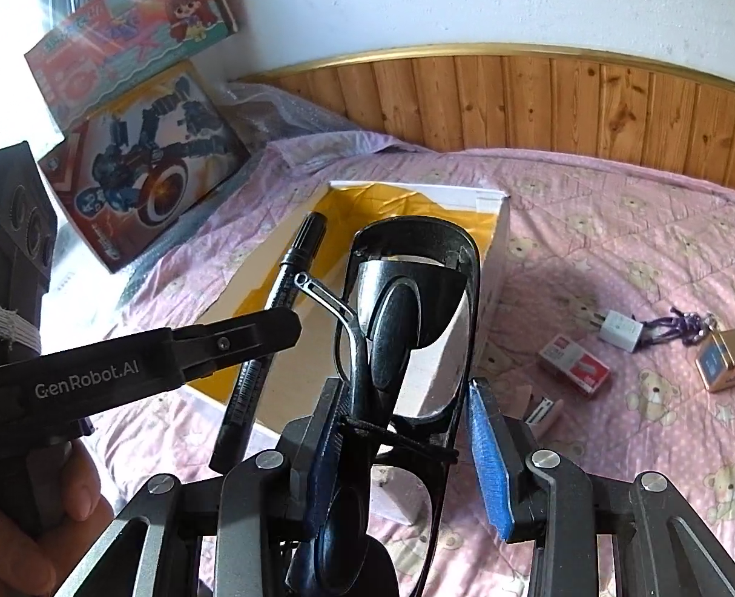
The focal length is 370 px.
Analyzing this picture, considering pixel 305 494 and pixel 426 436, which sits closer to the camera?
pixel 305 494

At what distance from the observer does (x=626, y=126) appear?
0.498 meters

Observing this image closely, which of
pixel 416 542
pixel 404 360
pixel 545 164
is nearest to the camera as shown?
pixel 404 360

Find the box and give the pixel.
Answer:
(493, 230)

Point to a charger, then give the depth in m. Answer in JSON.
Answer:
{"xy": [620, 327], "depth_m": 0.318}

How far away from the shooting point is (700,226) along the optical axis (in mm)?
408

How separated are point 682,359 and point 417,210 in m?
0.347

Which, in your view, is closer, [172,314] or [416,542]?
[416,542]

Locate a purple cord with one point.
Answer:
(680, 324)

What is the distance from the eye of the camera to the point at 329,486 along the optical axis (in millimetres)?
84

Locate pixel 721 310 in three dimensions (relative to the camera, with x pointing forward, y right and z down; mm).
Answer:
(301, 429, 17)

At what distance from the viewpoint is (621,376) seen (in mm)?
297

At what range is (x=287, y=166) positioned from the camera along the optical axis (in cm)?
78.3

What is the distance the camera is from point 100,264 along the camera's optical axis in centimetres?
65.7

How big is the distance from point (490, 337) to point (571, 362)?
0.302ft

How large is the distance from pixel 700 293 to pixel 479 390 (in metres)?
0.431

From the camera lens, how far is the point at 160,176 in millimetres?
716

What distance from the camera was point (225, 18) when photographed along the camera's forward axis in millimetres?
684

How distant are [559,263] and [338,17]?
0.667 m

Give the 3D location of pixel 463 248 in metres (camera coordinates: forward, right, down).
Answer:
(0.120, 0.031, -0.016)
